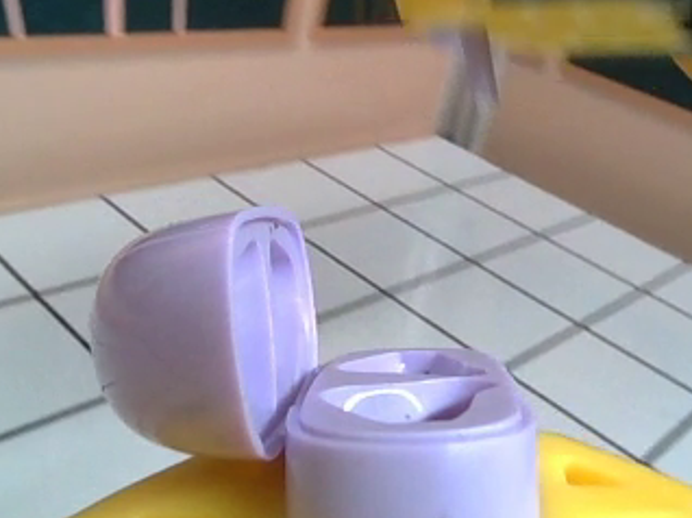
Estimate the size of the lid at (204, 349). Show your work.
Physical size ≈ 1.9 cm
Edge pixels: (204, 220), (204, 453)
Size in the image = 453 - 220 = 233 px
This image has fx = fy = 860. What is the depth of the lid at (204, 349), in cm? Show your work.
Depth = focal length · physical size / size in the image = 860 · 1.9 / 233 = 7.0 cm
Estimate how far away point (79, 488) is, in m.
0.376
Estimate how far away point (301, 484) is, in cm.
6.4
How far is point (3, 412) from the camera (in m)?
0.407
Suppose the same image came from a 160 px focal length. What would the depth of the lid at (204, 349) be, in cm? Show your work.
Depth = focal length · physical size / size in the image = 160 · 1.9 / 233 = 1.3 cm
